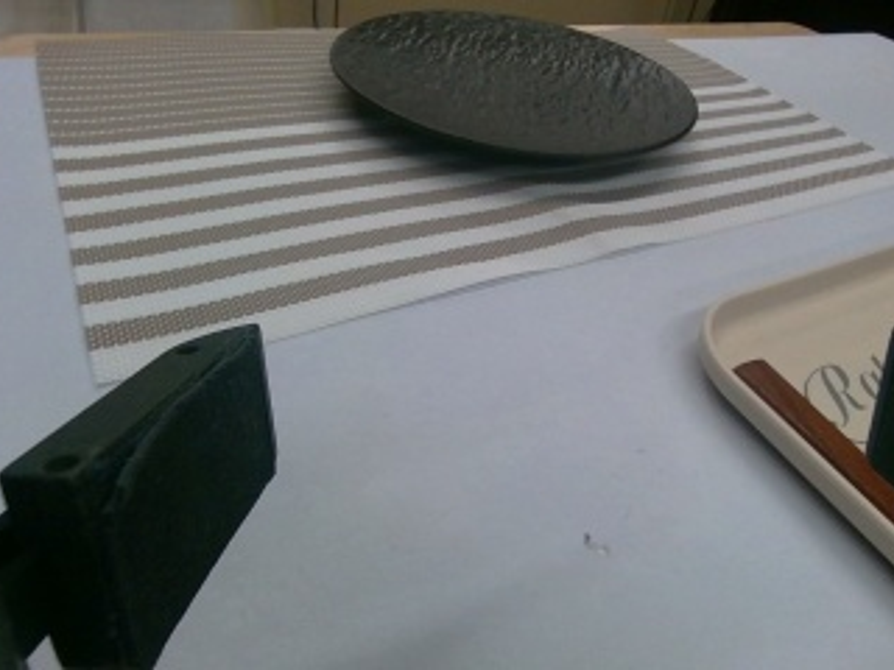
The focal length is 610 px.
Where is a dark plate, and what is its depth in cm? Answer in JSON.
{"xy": [515, 85], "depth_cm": 36.8}
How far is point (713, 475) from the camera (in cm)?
18.0
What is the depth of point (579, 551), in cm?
15.6
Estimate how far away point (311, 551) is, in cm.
14.7
